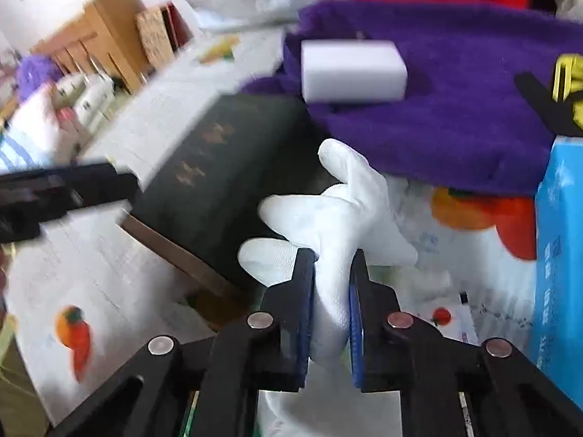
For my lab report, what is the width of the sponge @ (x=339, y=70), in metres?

I'd say 0.081 meters.

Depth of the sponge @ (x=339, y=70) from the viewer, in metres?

Close to 0.237 meters.

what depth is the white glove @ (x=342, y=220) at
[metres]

About 0.126 meters from the camera.

